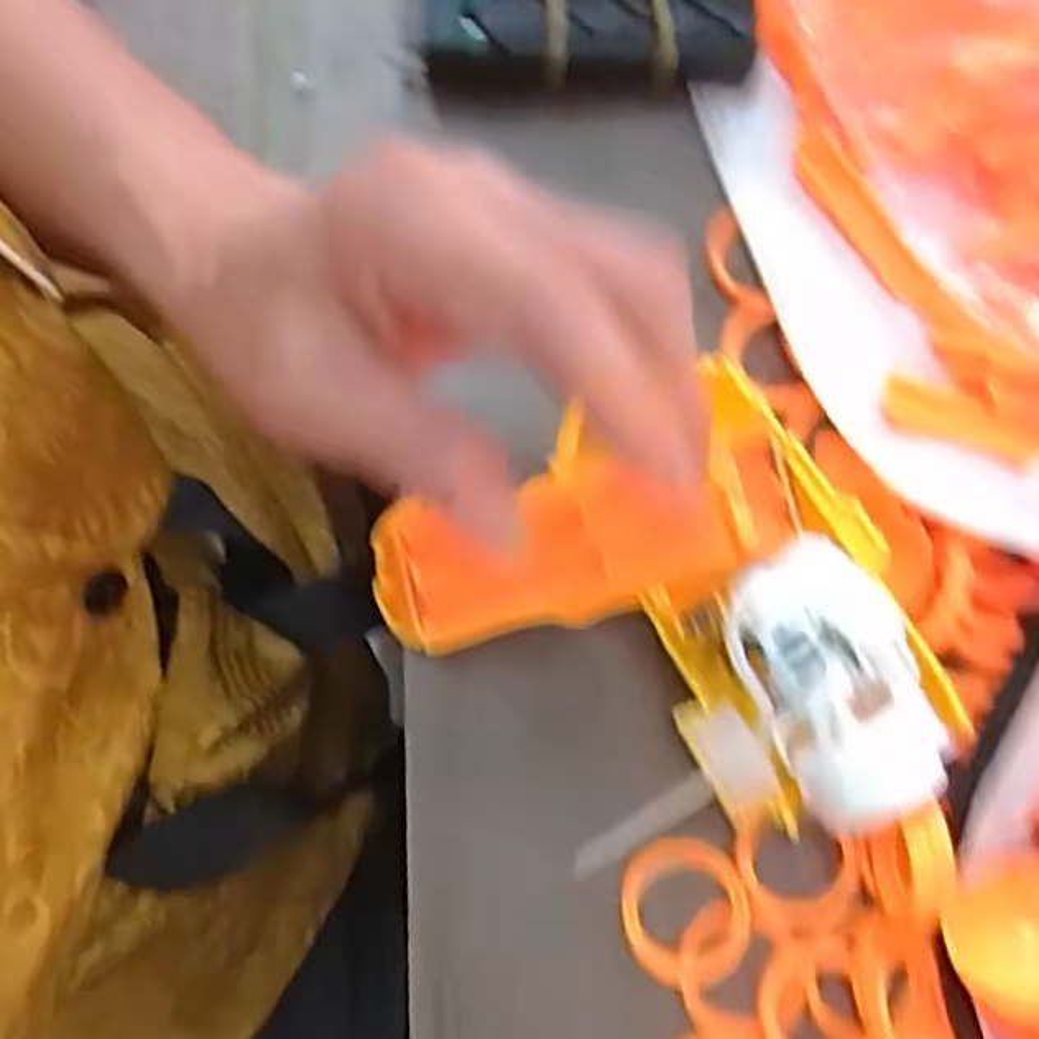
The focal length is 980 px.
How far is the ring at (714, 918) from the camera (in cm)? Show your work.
Edge pixels: (681, 837), (681, 989)
Physical size: about 4.3 cm
Size in the image = 989 - 837 = 152 px
Depth = focal length * physical size / size in the image = 980 * 4.3 / 152 = 27.7 cm
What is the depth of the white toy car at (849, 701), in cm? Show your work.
Edge pixels: (775, 553), (911, 813)
Physical size: about 7.9 cm
Size in the image = sqrt((911 - 775)^2 + (813 - 553)^2) = 293 px
Depth = focal length * physical size / size in the image = 980 * 7.9 / 293 = 26.4 cm
